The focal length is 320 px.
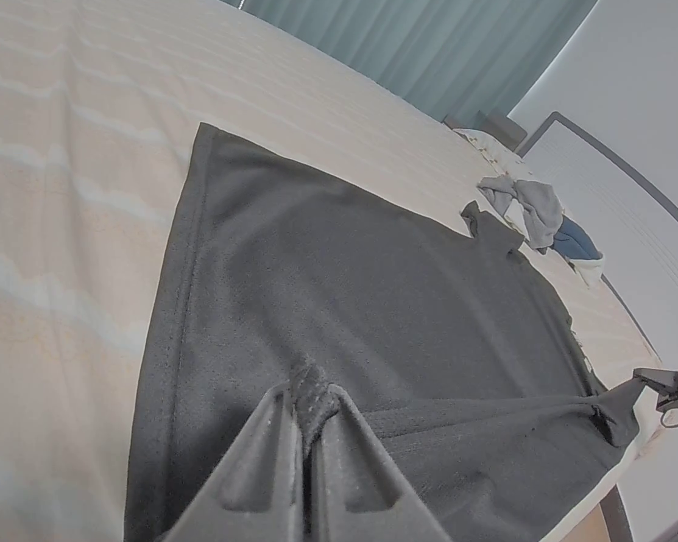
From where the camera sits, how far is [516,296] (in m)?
0.408

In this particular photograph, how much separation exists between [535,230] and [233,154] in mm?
691

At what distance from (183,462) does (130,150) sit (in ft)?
0.650

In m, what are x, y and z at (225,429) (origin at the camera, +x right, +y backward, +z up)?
(-0.045, -0.120, -0.066)

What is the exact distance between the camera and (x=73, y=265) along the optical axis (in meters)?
0.117

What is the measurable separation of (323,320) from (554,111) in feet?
6.886

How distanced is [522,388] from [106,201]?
1.186 ft

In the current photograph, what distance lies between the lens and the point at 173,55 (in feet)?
1.062

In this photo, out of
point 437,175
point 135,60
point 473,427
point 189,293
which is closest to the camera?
point 189,293

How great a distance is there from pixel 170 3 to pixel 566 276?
3.977 feet

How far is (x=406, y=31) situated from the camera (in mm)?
1298

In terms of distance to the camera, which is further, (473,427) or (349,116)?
(349,116)

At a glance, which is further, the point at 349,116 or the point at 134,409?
the point at 349,116

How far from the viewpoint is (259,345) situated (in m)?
0.153

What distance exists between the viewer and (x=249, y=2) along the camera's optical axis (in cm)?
105.7

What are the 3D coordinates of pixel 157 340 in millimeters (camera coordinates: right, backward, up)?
(-79, -126, -33)

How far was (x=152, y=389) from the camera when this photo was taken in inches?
4.41

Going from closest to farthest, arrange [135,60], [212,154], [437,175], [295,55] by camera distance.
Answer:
[212,154] < [135,60] < [437,175] < [295,55]

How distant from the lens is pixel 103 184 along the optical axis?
154 millimetres

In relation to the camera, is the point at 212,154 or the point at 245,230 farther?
the point at 212,154

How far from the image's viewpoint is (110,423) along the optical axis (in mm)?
96

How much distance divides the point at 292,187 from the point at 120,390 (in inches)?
7.83

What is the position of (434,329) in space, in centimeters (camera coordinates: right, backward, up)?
(7.6, -25.0, -4.7)
